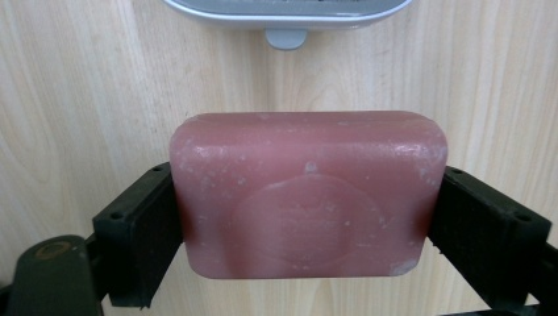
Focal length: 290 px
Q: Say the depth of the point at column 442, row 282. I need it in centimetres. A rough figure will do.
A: Close to 25 centimetres.
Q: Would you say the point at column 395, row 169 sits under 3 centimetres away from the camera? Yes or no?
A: No
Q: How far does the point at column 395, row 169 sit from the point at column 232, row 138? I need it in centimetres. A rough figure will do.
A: approx 4 centimetres
